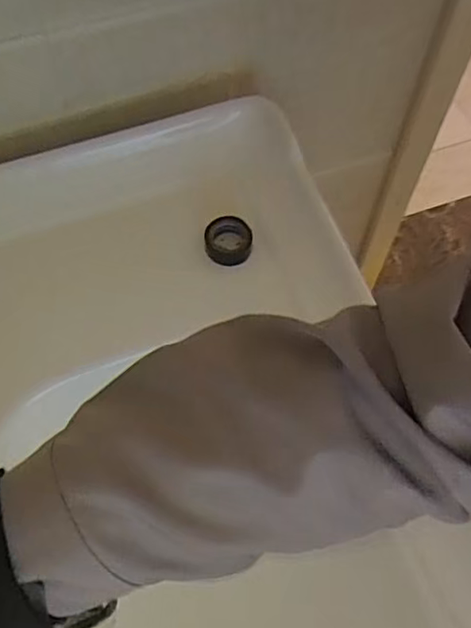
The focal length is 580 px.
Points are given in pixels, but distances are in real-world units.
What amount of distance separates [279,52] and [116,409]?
0.503 meters

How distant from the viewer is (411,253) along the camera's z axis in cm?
140.1

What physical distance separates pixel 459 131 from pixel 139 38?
128.4 cm

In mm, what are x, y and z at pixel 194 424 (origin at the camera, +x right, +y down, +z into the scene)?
(-17, 45, 237)

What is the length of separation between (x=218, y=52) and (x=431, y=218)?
3.379 feet

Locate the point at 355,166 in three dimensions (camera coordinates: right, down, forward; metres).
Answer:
(0.169, -0.208, 0.818)

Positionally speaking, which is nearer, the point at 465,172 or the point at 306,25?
the point at 306,25

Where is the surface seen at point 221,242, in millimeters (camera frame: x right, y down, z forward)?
(-13, -67, 539)

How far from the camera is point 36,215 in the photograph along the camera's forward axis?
1.830 feet

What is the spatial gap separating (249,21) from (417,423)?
478 millimetres

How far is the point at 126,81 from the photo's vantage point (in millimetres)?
562

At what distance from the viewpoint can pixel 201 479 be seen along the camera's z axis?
229mm

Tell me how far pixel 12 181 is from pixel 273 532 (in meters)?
0.432

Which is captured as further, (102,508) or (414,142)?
(414,142)

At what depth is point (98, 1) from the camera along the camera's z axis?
1.607 feet

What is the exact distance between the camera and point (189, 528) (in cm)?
23.3

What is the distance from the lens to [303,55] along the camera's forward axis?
637mm

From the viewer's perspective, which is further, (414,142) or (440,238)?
(440,238)

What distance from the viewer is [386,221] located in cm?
95.7

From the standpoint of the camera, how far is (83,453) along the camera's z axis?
0.236 meters

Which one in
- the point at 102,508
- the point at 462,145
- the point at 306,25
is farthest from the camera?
the point at 462,145

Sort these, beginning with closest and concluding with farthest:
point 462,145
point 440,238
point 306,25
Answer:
point 306,25, point 440,238, point 462,145

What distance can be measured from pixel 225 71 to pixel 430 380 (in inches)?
19.42
